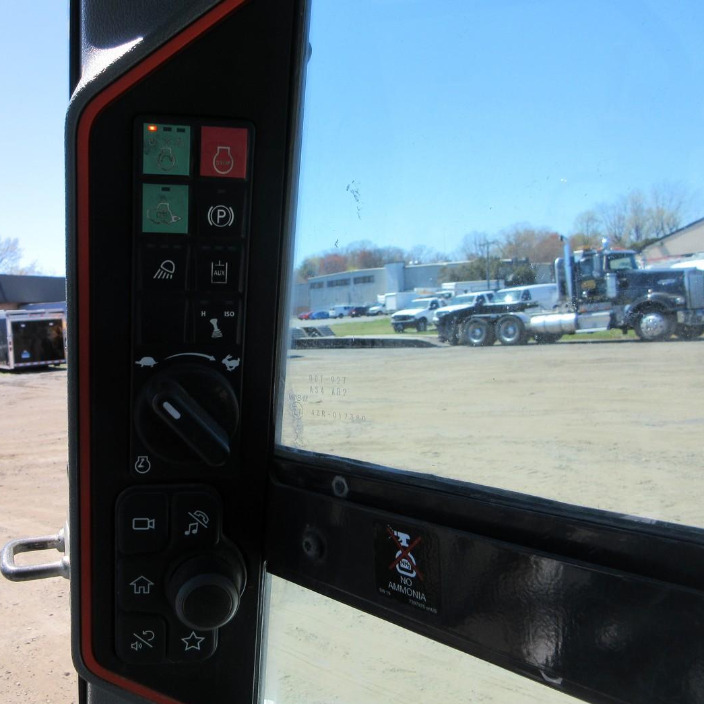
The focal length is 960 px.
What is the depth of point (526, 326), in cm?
41.4
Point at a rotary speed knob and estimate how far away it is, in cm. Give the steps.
Pixel: (188, 416)
Edges: (139, 393), (232, 436)
Size in pixels = √((232 - 139)² + (436 - 393)²) = 102 px
True size ≈ 5.3 cm
Distance = focal length × true size / size in pixels = 960 × 5.3 / 102 = 49.9 cm
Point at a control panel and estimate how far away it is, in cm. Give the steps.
Pixel: (186, 292)
Edges: (181, 475), (195, 120)
Size in pixels = √((195 - 181)² + (475 - 120)²) = 355 px
True size ≈ 18.1 cm
Distance = focal length × true size / size in pixels = 960 × 18.1 / 355 = 48.9 cm
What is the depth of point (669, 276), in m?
0.373
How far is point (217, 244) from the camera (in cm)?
48.8
